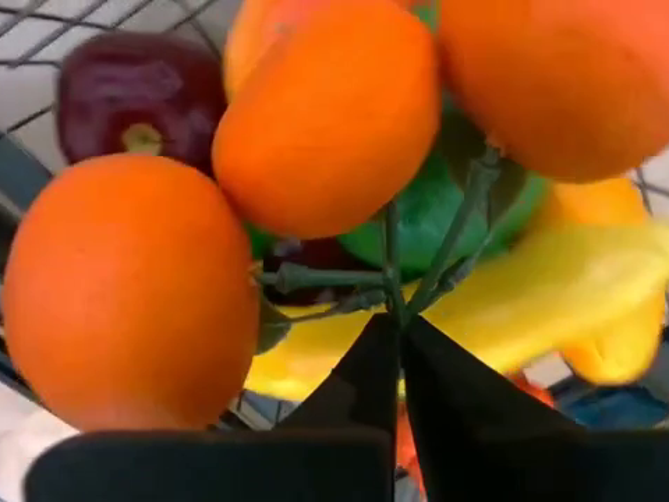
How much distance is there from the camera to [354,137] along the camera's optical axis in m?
0.09

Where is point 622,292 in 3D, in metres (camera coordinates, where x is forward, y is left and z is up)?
(0.120, -0.080, -0.011)

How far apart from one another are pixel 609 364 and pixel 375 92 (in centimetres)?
17.2

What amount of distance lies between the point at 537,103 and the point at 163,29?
0.19 m

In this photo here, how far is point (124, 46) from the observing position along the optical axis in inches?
6.09

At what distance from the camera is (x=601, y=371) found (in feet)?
0.64

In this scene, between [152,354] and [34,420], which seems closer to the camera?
[152,354]

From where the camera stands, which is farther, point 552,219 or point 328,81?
point 552,219

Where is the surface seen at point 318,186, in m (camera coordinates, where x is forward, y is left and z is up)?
(0.092, 0.003, 0.013)

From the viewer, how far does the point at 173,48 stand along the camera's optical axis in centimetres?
15.8

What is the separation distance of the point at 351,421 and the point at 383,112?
2.35 inches

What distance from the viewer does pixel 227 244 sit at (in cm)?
9.8

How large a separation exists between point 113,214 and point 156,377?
0.03 m

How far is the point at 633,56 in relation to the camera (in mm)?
80

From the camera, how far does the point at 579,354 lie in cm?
19.4

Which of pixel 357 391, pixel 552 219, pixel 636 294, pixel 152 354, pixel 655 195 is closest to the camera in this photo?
pixel 357 391

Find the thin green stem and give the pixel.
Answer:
(390, 283)

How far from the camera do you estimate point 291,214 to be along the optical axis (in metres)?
0.10
